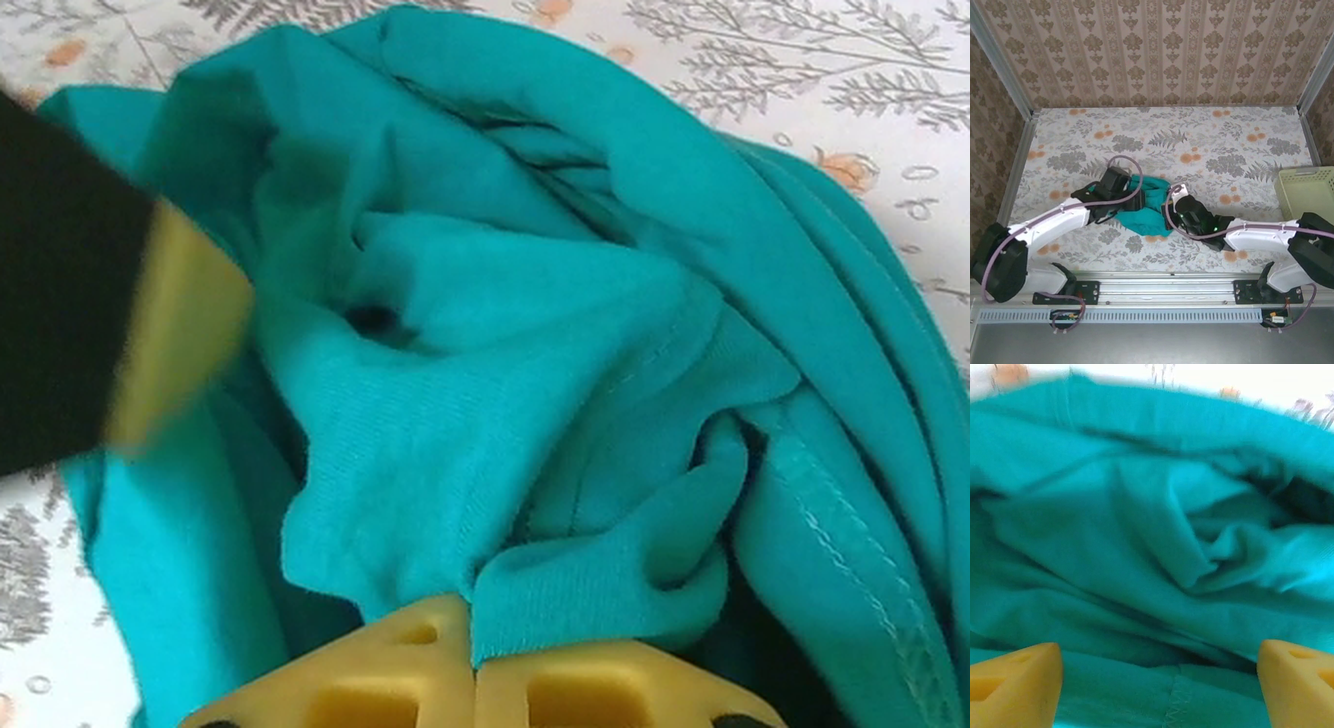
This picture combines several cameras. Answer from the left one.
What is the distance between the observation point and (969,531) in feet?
0.35

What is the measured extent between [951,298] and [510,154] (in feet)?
0.40

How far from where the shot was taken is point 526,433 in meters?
0.09

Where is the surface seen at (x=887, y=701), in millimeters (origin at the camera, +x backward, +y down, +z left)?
(-98, 43, -51)

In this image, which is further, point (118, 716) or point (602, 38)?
point (602, 38)

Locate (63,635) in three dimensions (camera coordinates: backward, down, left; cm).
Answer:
(-21.2, 7.7, 11.9)

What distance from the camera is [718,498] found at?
0.10 m

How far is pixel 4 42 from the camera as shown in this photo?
0.39 meters

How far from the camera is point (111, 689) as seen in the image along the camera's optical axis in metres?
0.20

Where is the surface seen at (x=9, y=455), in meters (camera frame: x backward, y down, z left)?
(-0.091, 0.011, 0.058)

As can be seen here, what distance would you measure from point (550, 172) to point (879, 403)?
0.09 meters

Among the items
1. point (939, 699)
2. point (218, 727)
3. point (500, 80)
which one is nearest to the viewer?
point (218, 727)

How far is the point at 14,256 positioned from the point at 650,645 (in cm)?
8.3

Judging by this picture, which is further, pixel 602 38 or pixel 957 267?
pixel 602 38

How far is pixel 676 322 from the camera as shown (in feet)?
0.35

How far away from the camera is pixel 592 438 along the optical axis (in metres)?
0.10

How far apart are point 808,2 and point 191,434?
0.25 meters

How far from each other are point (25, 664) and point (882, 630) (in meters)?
0.22

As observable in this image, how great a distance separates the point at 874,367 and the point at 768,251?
0.02 m

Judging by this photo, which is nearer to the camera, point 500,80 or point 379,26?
point 500,80

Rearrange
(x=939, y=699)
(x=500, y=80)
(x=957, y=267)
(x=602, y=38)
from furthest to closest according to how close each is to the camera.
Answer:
(x=602, y=38) → (x=957, y=267) → (x=500, y=80) → (x=939, y=699)

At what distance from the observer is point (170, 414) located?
0.11 m

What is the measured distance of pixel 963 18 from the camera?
0.24 m
